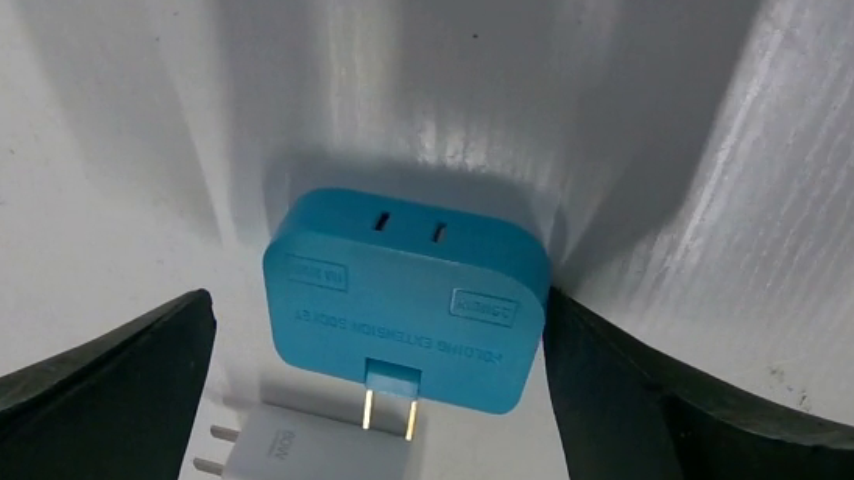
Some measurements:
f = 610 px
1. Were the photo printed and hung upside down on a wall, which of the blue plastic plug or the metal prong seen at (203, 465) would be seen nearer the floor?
The blue plastic plug.
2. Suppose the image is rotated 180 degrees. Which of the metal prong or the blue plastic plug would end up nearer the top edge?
The metal prong.
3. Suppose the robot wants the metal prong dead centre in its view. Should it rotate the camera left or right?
Left.
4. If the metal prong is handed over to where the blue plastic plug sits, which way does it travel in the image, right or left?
Right.
